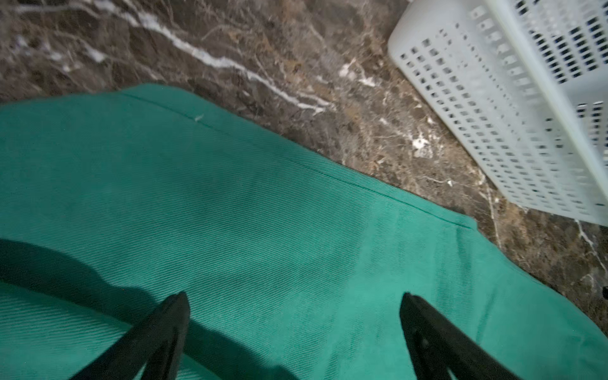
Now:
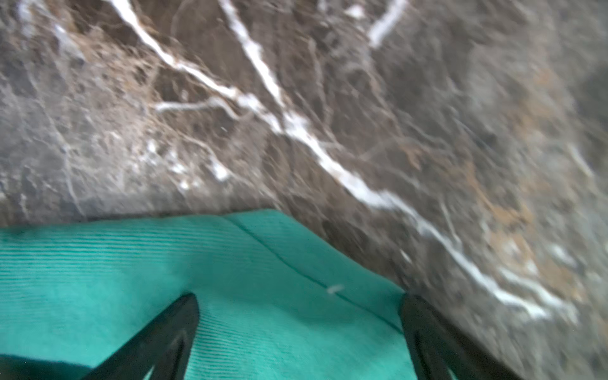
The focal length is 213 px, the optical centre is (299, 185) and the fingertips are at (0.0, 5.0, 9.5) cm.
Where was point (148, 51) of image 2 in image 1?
out of view
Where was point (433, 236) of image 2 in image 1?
[258, 80]
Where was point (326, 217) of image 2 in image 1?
[189, 77]
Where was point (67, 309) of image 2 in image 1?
out of view
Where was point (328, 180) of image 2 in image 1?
[184, 54]
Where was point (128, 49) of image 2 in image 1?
out of view
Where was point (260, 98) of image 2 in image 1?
[115, 2]
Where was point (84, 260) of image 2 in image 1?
out of view
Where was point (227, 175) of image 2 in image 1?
[104, 58]
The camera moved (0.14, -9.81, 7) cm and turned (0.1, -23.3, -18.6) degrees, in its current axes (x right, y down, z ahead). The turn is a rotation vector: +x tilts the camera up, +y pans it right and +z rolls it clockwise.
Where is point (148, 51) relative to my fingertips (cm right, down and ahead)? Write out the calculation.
In image 1: out of view, so can't triangulate
Estimated depth ≈ 9.9 cm
Right of the camera ≈ -7.1 cm
Down from the camera ≈ -5.9 cm
From the fingertips = (right, down, depth) − fingertips = (-7.1, -5.9, 9.9) − (0.0, 5.0, 9.5) = (-7.1, -10.9, 0.4) cm
Between the fingers? no
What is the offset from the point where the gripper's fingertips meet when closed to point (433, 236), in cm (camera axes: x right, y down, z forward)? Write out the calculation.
In image 1: (258, 80)
Lens distortion: small, but non-square pixels can throw off triangulation
Estimated depth ≈ 9.9 cm
Right of the camera ≈ 6.2 cm
Down from the camera ≈ 2.2 cm
From the fingertips = (right, down, depth) − fingertips = (6.2, 2.2, 9.9) − (0.0, 5.0, 9.5) = (6.2, -2.8, 0.4) cm
Between the fingers? no
